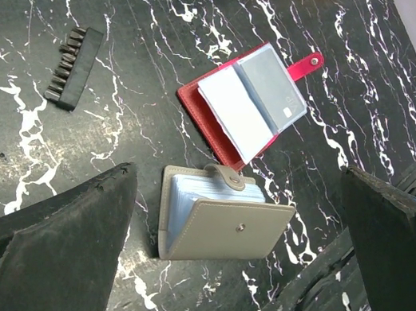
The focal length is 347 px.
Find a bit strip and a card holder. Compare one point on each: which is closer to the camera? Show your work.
Bit strip: pixel (74, 67), depth ≈ 28.5 cm
Card holder: pixel (210, 116), depth ≈ 35.9 cm
Compare the depths: 28.5 < 35.9
Closer: bit strip
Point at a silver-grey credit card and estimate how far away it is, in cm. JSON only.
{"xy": [274, 91], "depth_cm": 40.1}
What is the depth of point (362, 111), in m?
0.546
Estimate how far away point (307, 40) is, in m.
0.504
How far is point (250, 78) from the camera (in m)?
0.386
